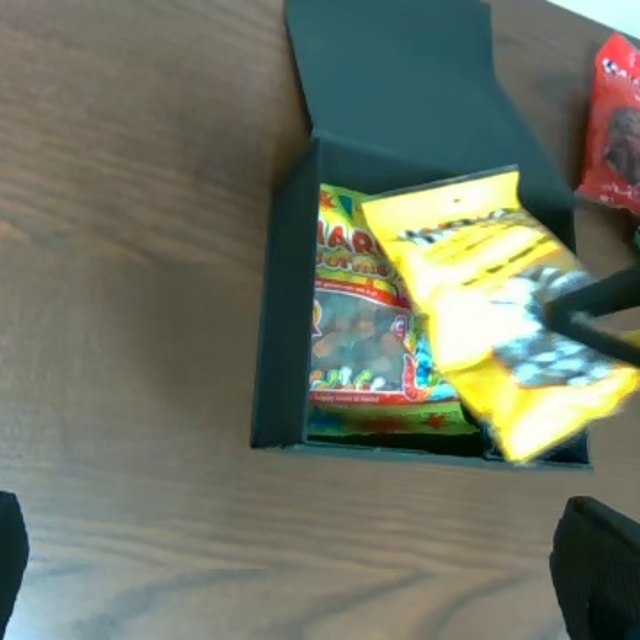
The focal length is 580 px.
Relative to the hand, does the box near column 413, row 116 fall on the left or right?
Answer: right
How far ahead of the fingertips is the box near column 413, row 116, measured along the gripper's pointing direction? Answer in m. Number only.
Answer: 0.35
